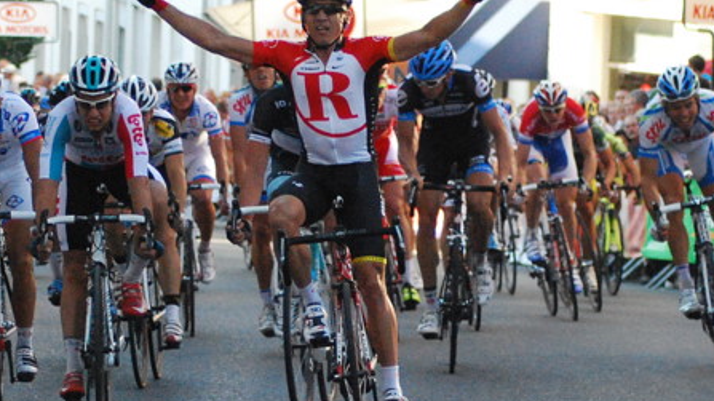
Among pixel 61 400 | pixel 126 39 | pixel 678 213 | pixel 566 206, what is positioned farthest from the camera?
pixel 126 39

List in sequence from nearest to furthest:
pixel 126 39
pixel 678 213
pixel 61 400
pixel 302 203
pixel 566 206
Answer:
pixel 302 203
pixel 61 400
pixel 678 213
pixel 566 206
pixel 126 39

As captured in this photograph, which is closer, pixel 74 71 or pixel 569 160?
pixel 74 71

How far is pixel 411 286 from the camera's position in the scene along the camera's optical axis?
17236 millimetres

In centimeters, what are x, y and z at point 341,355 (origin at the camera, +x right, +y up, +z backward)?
(-7, -65, -959)

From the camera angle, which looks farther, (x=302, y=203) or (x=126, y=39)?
(x=126, y=39)

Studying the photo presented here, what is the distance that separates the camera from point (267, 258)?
14507 mm

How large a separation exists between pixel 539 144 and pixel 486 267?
2.97m

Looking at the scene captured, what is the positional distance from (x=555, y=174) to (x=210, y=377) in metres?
6.54

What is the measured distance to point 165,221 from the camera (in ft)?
42.5

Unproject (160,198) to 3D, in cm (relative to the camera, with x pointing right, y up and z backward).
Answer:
(-111, 1, -1293)

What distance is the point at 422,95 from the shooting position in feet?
48.5

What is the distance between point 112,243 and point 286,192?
2500 millimetres

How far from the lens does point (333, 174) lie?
971 centimetres

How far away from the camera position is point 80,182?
11324mm

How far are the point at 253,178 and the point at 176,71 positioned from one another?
4.32 m

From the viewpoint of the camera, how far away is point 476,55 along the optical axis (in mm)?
33552

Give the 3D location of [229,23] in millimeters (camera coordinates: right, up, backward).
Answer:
(-2473, 3432, -44368)

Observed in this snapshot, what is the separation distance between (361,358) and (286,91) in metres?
1.23

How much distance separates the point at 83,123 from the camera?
10.9 m

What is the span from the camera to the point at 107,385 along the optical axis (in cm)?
1015

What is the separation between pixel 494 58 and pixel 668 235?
19205 millimetres

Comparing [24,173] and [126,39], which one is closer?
[24,173]
